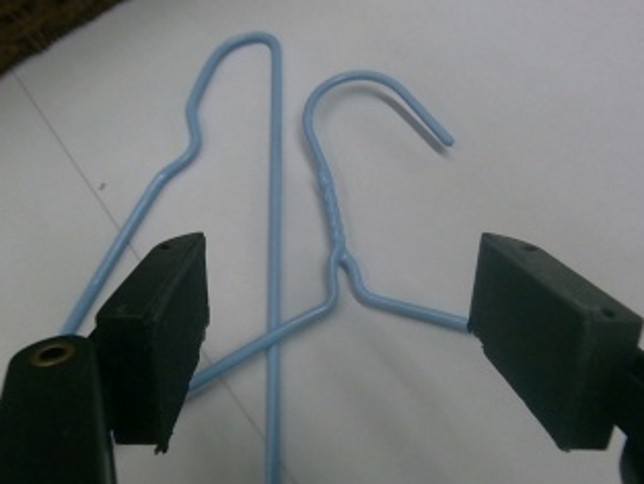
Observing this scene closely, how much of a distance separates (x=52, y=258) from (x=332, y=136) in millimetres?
129

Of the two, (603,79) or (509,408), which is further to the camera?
(603,79)

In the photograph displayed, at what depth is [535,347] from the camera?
0.265ft

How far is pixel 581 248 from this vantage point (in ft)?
0.578

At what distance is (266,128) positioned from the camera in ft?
0.654

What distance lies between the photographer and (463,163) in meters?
0.191

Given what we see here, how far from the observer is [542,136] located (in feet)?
0.637

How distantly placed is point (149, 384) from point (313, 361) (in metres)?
0.100

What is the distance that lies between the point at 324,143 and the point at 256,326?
0.084 meters

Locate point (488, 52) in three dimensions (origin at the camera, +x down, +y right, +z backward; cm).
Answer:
(-8.8, 7.7, -21.1)

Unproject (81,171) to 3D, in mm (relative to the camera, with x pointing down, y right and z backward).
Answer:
(-31, -107, -193)

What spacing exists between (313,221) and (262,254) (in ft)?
0.081

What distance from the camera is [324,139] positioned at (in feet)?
0.644

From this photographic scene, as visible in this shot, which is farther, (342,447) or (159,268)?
(342,447)

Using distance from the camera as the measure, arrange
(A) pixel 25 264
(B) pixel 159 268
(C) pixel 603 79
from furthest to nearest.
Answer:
(C) pixel 603 79
(A) pixel 25 264
(B) pixel 159 268

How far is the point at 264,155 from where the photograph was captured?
7.65 inches

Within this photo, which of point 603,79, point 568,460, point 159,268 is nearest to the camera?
point 159,268

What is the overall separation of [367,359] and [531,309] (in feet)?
0.292

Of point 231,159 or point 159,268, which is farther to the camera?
point 231,159

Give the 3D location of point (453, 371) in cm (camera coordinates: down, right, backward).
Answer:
(4.6, 4.6, -16.1)

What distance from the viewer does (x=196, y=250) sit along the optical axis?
0.091 m

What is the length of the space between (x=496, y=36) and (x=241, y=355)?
18.6cm

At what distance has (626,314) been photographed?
0.230 feet
